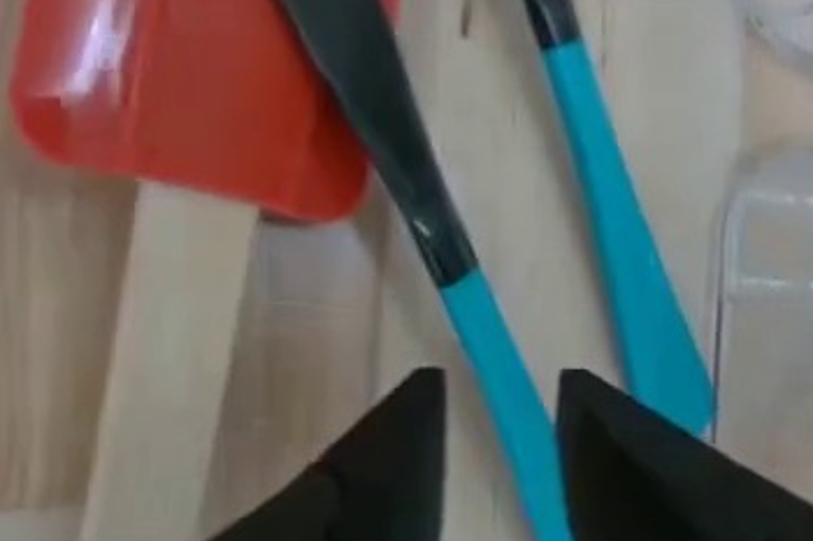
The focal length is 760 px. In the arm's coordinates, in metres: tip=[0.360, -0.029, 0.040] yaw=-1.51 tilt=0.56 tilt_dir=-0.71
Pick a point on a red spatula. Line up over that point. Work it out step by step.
Red spatula: at (189, 47)
Where the gripper would land: (380, 365)
Gap right in the image ≈ -0.042 m
Gap up in the image ≈ 0.056 m
Image right, in the arm's axes = (cos(yaw), sin(yaw)) = (cos(-1.51), sin(-1.51)) = (0.061, -0.998)
Image up, in the arm's axes = (-sin(yaw), cos(yaw)) = (0.998, 0.061)
Move = gap right × image right + gap up × image up = -0.042 × (0.061, -0.998) + 0.056 × (0.998, 0.061) = (0.053, 0.045) m
New position = tip + move = (0.360, -0.029) + (0.053, 0.045) = (0.413, 0.016) m
Distance to move = √(0.053² + 0.045²) = 0.070 m
Already lined up (within 0.02 m)? 0.070 ≥ 0.02, so no
